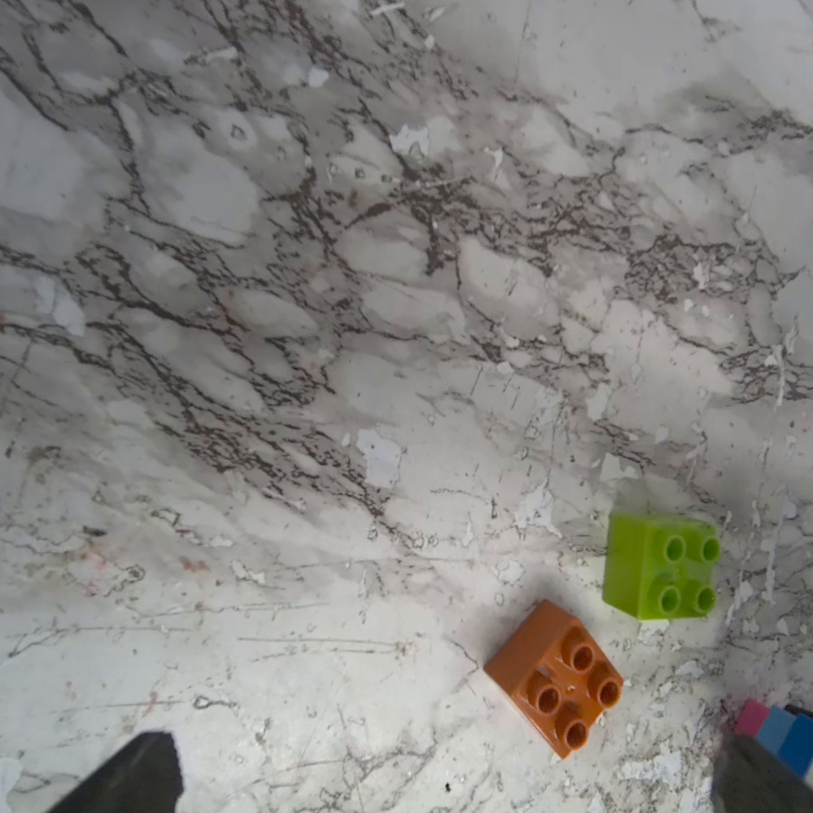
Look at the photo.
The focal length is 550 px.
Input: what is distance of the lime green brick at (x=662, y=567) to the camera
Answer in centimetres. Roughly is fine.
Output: 19 cm
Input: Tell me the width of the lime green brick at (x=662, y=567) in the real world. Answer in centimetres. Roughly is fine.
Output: 4 cm
